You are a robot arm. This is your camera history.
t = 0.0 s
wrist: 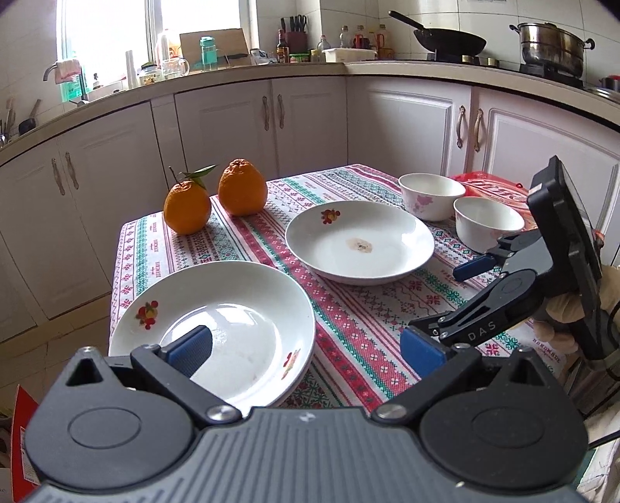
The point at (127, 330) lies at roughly 0.223 m from the camera.
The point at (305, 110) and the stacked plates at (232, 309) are 1.078 m apart.
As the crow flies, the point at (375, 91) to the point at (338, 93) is 0.194 m.
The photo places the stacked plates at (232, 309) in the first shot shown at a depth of 0.282 m.
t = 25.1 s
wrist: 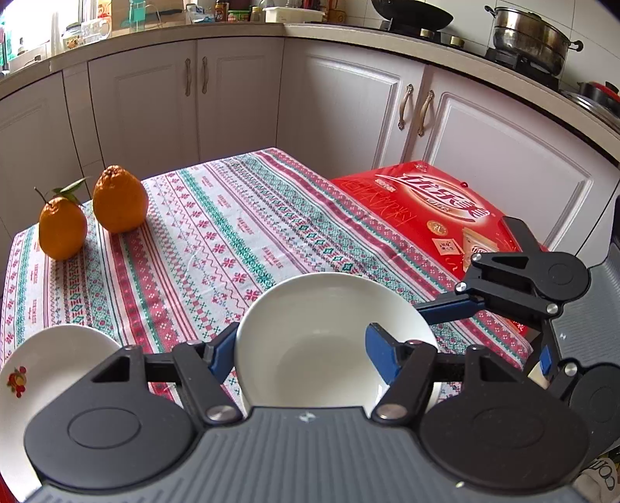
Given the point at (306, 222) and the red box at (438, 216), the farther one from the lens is the red box at (438, 216).
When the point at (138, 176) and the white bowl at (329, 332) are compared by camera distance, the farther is the point at (138, 176).
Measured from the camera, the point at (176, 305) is 0.276 m away.
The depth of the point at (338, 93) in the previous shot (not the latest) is 1.139 m.
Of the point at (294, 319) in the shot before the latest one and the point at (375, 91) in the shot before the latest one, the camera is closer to the point at (294, 319) in the shot before the latest one.
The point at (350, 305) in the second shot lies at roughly 0.174 m from the camera.
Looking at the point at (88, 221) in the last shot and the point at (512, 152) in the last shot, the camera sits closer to the point at (88, 221) in the last shot.
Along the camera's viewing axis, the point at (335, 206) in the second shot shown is 0.438 m out.
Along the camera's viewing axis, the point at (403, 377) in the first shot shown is 0.213 m out.
